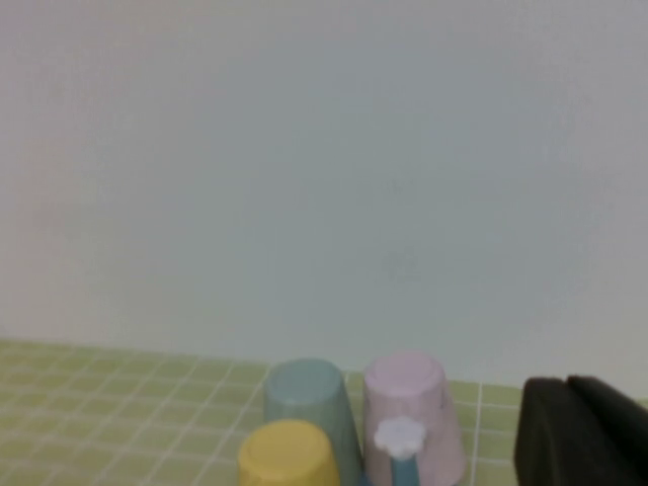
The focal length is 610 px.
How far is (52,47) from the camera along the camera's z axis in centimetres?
60.6

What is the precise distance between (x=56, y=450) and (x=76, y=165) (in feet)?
0.96

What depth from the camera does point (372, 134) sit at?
55.3 cm

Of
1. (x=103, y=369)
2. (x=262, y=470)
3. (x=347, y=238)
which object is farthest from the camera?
(x=103, y=369)

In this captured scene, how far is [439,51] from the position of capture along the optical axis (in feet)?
1.66

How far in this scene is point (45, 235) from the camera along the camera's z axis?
722 millimetres

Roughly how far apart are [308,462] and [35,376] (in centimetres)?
49.1

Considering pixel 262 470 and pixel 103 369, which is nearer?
pixel 262 470

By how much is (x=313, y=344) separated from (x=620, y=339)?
30.6 centimetres

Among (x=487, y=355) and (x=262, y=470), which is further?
(x=487, y=355)

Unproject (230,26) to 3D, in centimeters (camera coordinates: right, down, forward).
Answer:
(-7.6, -20.0, 55.0)

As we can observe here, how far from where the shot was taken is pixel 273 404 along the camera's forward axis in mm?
426

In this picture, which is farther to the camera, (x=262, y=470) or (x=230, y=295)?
(x=230, y=295)

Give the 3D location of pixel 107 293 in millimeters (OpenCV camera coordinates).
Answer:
(-249, 51, 736)

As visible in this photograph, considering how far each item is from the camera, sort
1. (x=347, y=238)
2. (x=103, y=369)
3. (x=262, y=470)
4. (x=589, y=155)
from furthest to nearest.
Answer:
(x=103, y=369) > (x=347, y=238) > (x=589, y=155) > (x=262, y=470)

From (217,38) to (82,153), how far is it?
0.21 meters

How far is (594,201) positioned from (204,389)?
0.44 m

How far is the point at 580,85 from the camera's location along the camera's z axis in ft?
1.58

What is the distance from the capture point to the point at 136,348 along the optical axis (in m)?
0.76

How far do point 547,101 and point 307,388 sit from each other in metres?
0.30

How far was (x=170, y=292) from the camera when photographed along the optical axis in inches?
27.83

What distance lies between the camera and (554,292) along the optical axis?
564mm

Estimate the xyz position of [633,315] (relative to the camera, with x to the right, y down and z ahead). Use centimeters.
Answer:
(28.2, 5.8, 55.0)
